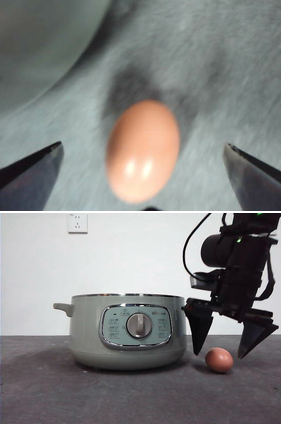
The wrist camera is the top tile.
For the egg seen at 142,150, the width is 4.1 centimeters.
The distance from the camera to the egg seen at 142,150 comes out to 12.6 centimeters.
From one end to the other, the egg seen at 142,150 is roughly 6.1 centimeters.
